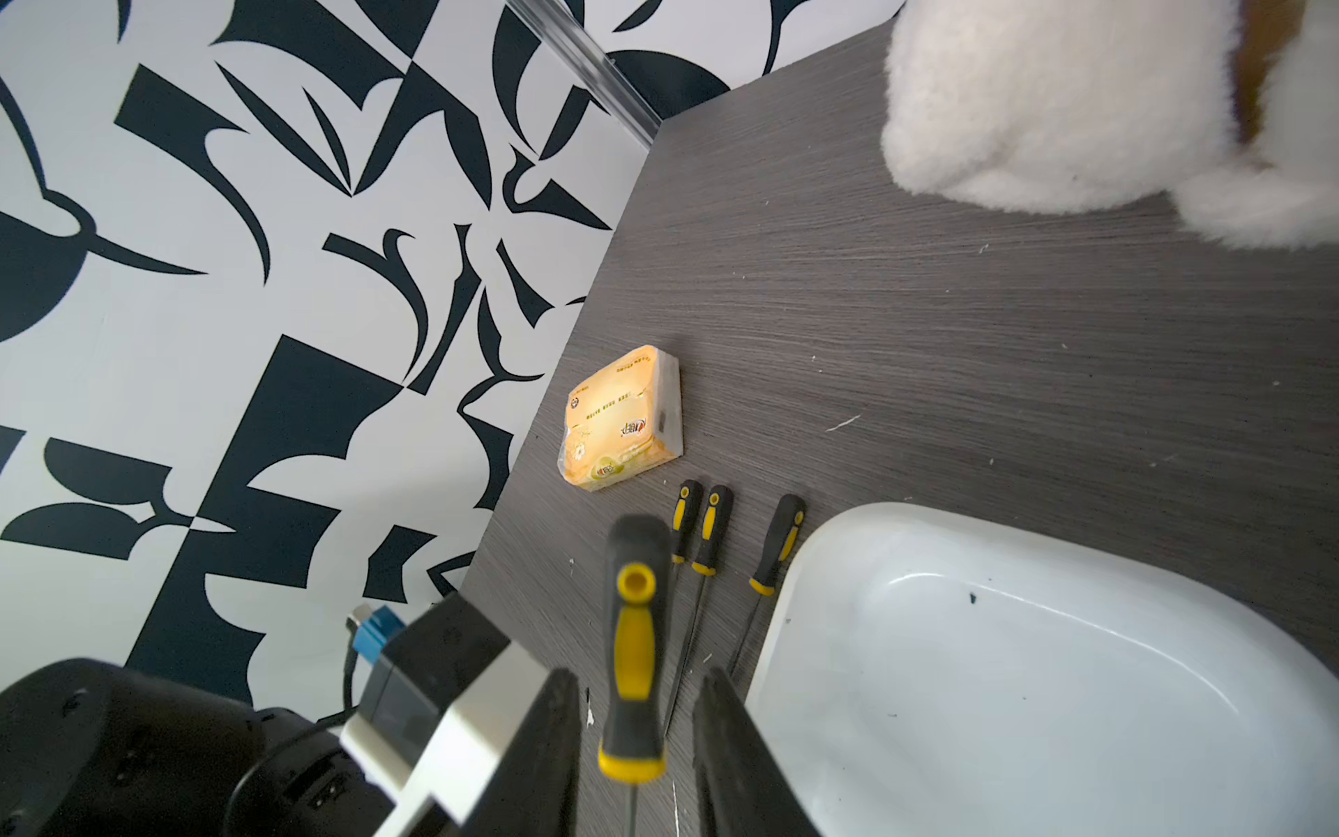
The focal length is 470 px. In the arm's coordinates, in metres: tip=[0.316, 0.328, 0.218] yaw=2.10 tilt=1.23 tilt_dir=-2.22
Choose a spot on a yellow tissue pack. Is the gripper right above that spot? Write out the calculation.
Yellow tissue pack: pixel (625, 408)
Where the gripper would land: (648, 689)
Gap right in the picture ~ -0.189 m
Gap up in the picture ~ 0.237 m
Picture right, in the arm's axes = (cos(yaw), sin(yaw)) = (cos(2.10), sin(2.10)) = (-0.505, 0.863)
Picture up, in the arm's axes = (-sin(yaw), cos(yaw)) = (-0.863, -0.505)
Move = gap right * picture right + gap up * picture up = -0.189 * (-0.505, 0.863) + 0.237 * (-0.863, -0.505) = (-0.109, -0.283) m
Target = tip + move = (0.316, 0.328) + (-0.109, -0.283) = (0.207, 0.045) m
Distance to move = sqrt((-0.109)**2 + (-0.283)**2) = 0.303 m
Lined up (within 0.02 m)? 0.303 >= 0.02, so no
